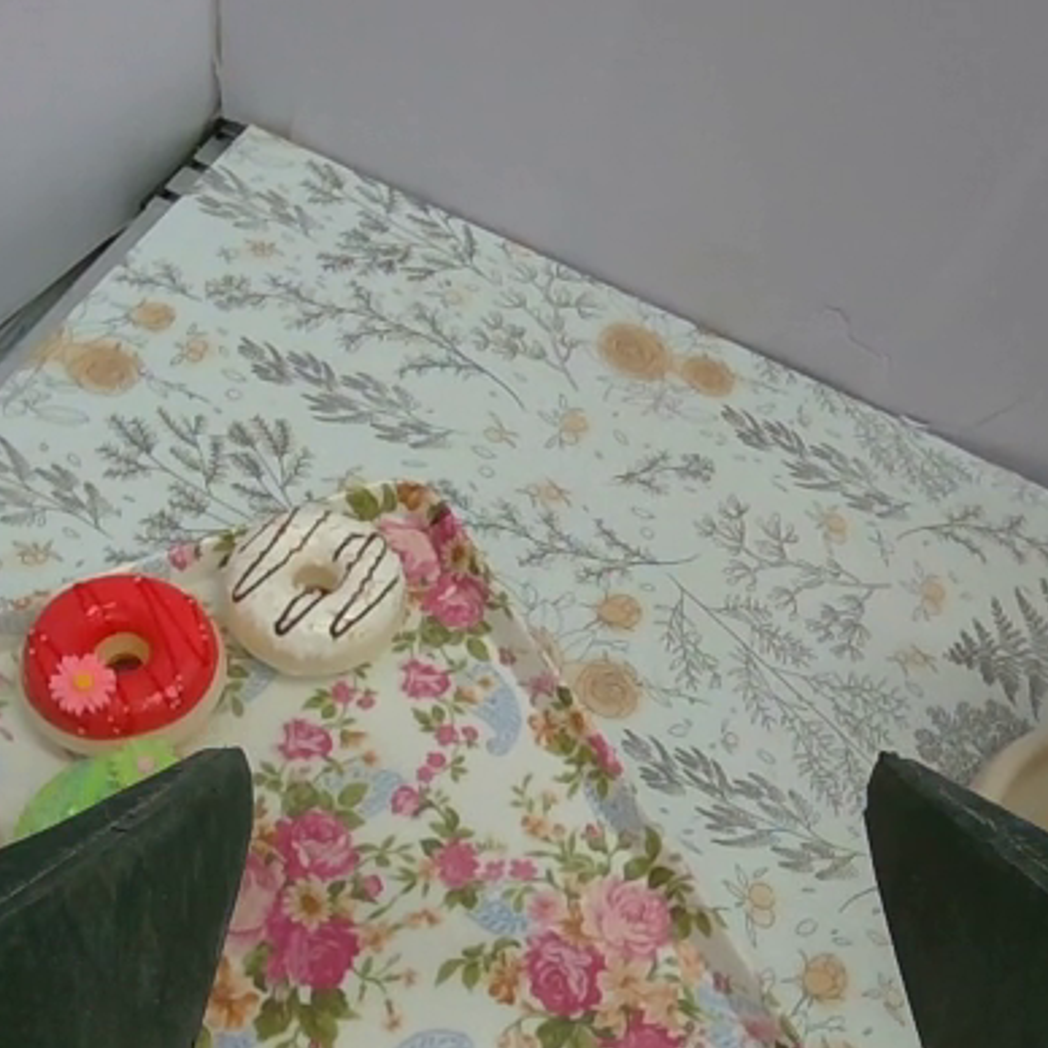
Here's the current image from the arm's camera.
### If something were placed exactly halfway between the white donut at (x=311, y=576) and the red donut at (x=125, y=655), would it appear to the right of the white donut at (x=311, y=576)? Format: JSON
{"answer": "no"}

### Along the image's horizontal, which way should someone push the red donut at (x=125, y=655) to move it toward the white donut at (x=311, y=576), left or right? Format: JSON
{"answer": "right"}

